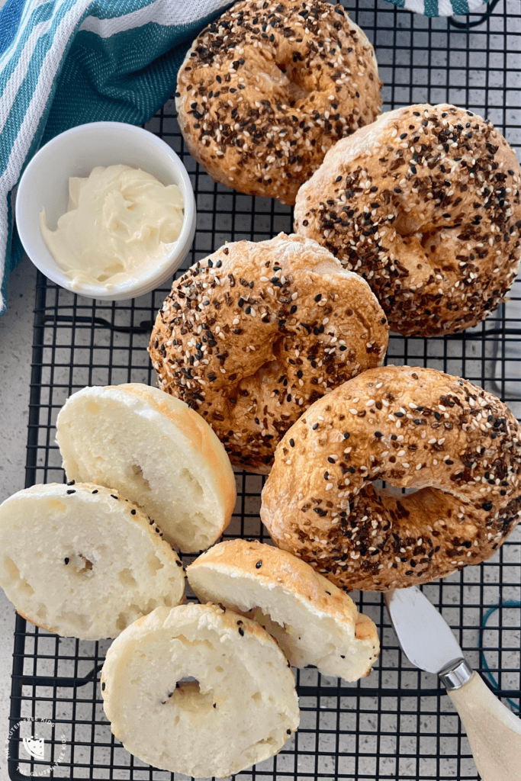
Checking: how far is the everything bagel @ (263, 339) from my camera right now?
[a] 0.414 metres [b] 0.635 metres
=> a
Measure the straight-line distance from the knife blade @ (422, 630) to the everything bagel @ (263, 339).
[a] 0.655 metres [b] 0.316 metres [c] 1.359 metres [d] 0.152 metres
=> d
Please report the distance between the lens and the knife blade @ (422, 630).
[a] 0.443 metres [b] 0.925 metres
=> a
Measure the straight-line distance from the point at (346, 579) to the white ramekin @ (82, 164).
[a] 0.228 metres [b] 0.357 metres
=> a
